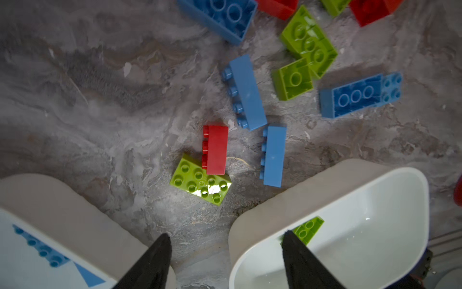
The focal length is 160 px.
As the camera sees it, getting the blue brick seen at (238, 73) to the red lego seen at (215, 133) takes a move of 2 centimetres left, 5 centimetres down and 1 centimetre forward.
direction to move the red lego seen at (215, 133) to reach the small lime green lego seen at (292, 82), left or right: right
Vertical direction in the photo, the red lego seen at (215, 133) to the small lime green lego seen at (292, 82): up.
